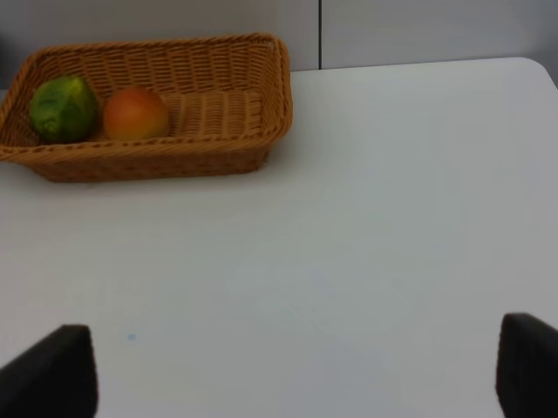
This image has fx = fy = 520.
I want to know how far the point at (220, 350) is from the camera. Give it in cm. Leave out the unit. 41.0
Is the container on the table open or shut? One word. Open
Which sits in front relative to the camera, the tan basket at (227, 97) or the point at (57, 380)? point at (57, 380)
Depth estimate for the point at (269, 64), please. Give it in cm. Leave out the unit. 60.0
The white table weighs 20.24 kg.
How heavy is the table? 20.24 kg
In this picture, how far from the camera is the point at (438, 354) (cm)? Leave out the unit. 39.5
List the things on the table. Wicker basket, round green item, round orange-red item
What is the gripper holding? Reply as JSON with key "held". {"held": null}
